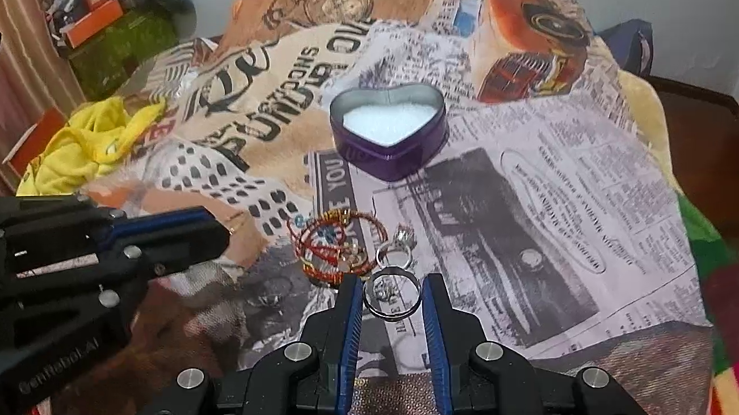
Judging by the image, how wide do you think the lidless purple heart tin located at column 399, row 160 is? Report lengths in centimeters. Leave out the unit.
9.6

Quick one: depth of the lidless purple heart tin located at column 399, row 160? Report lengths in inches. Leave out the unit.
10.4

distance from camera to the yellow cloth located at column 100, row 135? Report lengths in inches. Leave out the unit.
19.5

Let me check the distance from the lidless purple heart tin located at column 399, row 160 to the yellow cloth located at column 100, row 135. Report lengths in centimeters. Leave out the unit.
61.2

